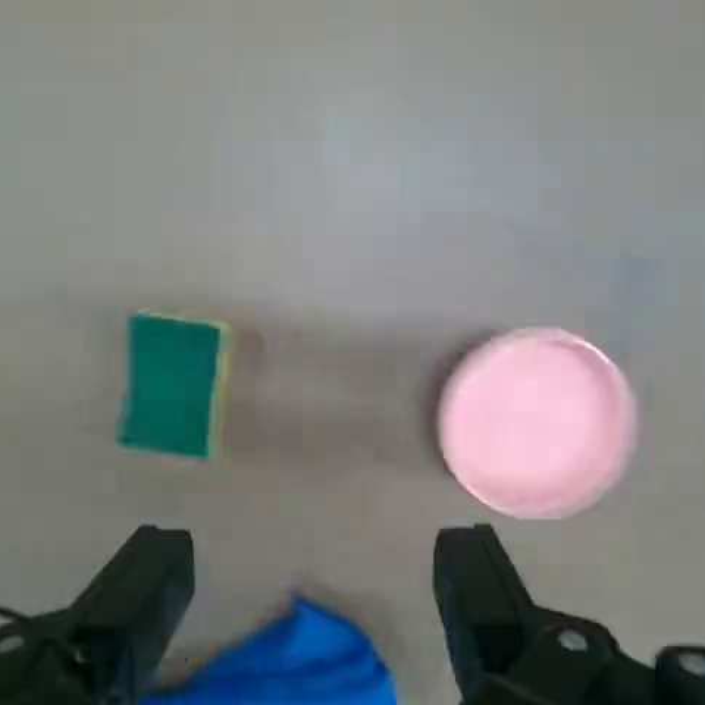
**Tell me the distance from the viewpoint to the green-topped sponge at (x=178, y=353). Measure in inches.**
16.3

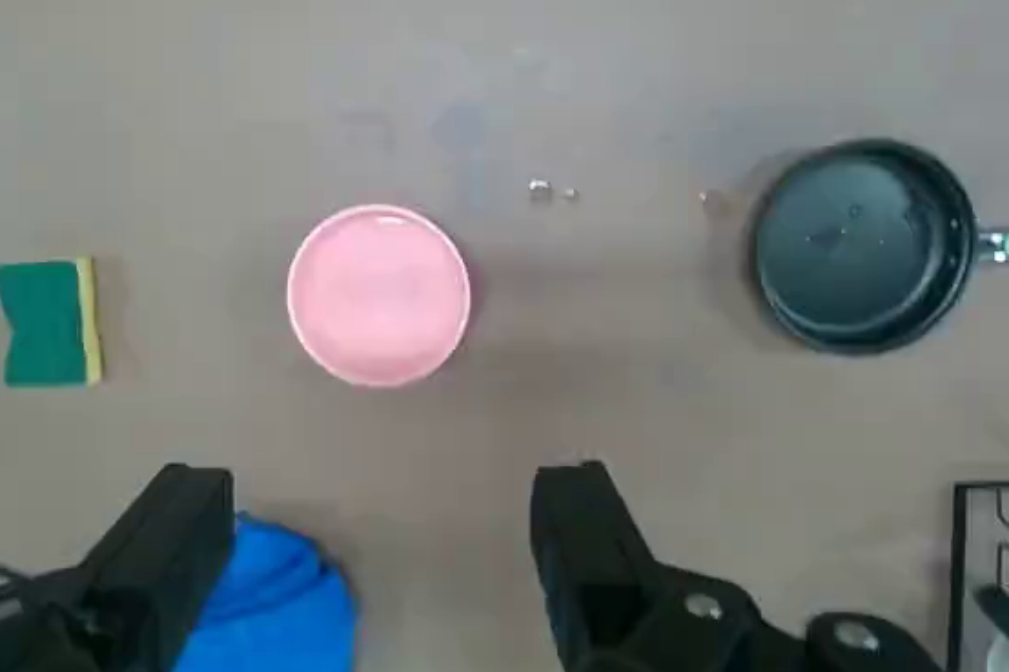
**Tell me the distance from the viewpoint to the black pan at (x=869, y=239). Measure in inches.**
21.4

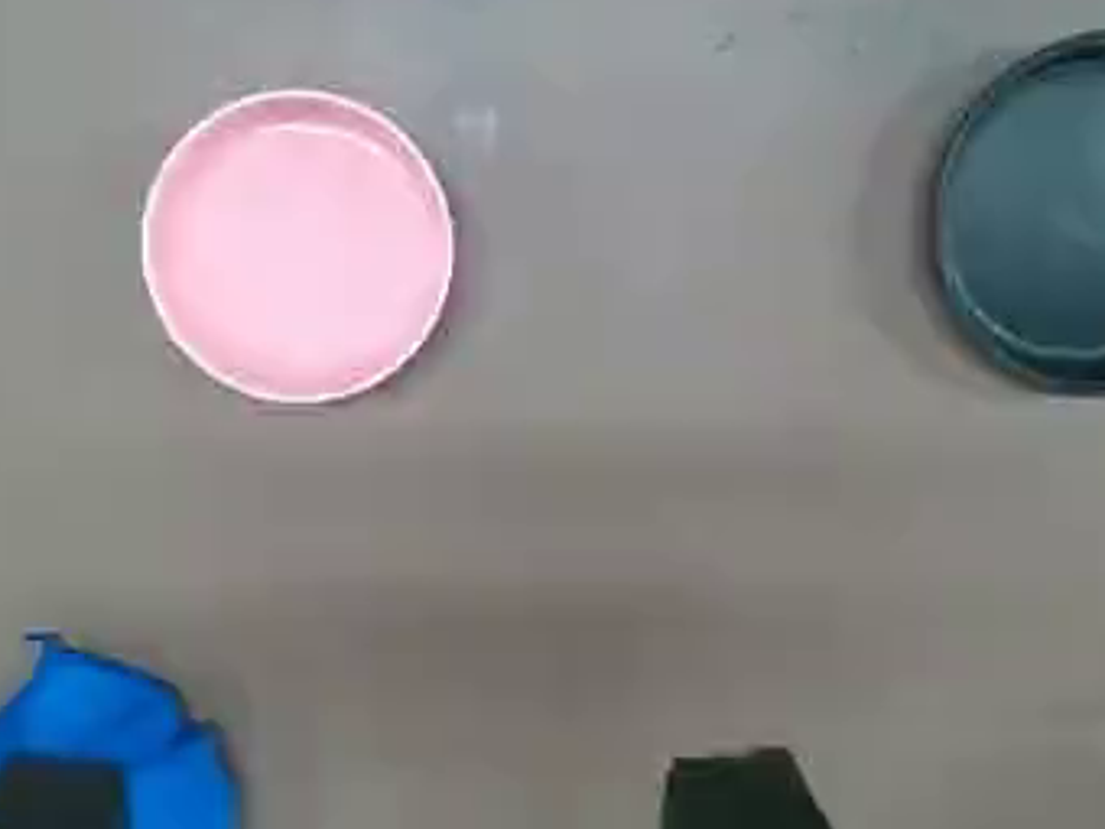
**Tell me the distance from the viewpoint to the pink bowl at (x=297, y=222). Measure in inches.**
22.6

